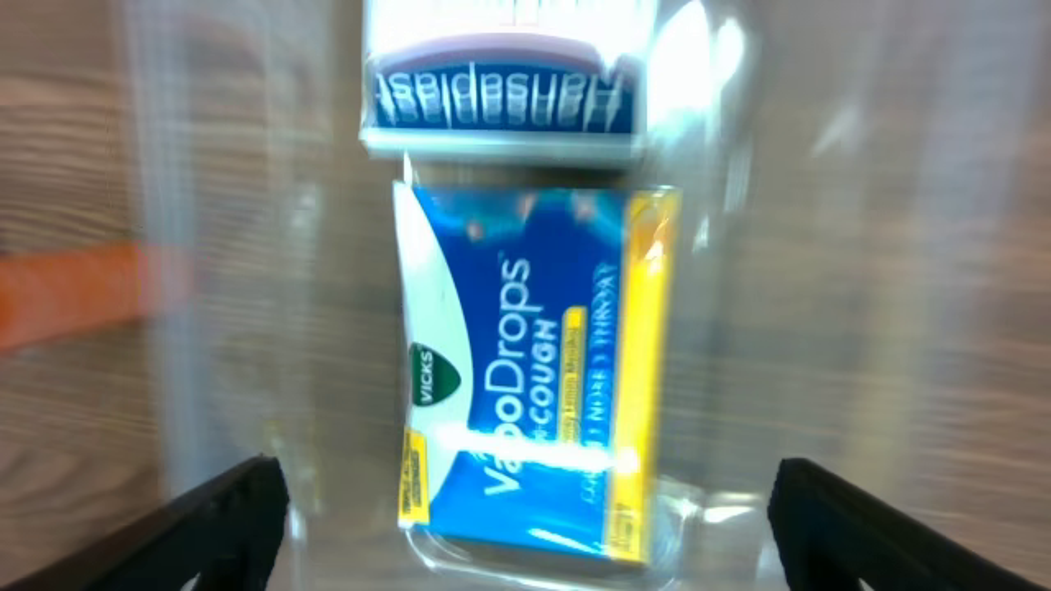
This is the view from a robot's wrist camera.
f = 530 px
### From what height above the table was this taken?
0.184 meters

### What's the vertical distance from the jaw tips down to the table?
0.099 meters

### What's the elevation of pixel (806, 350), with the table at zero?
0.000 meters

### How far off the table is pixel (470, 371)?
0.041 meters

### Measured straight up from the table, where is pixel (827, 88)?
0.000 meters

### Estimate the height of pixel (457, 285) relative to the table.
0.039 meters

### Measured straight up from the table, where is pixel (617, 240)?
0.038 meters

